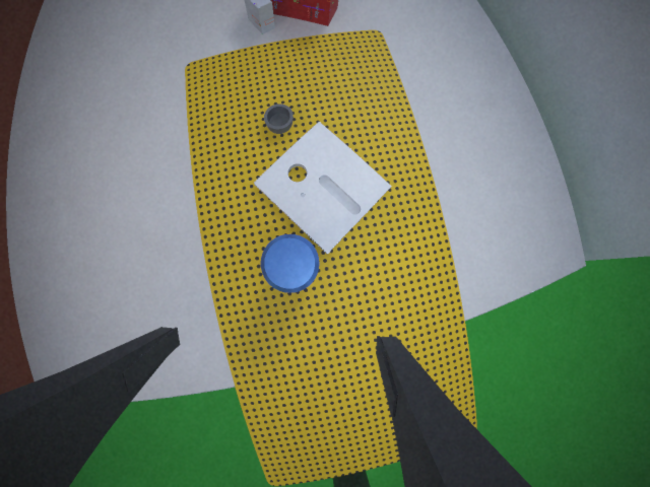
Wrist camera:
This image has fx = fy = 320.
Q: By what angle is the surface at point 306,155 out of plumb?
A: Approx. 90°.
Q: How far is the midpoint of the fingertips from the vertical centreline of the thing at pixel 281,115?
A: Approx. 24 cm.
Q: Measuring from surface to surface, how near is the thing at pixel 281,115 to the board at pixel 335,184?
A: Approx. 2 cm.
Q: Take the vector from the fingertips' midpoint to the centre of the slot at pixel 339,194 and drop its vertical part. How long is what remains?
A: Approx. 14 cm.
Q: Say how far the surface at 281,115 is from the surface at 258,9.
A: Approx. 18 cm.
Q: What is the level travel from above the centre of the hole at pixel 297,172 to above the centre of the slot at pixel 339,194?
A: Approx. 6 cm.
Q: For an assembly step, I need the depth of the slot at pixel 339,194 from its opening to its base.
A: Approx. 1 cm.
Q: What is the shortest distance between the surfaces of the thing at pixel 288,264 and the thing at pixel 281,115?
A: Approx. 16 cm.
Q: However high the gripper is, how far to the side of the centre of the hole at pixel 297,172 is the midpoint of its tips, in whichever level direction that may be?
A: Approx. 16 cm.
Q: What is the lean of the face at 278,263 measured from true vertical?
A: Approx. 90°.
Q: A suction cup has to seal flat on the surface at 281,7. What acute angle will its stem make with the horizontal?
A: Approx. 0°.
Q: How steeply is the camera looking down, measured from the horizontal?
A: Approx. 84°.
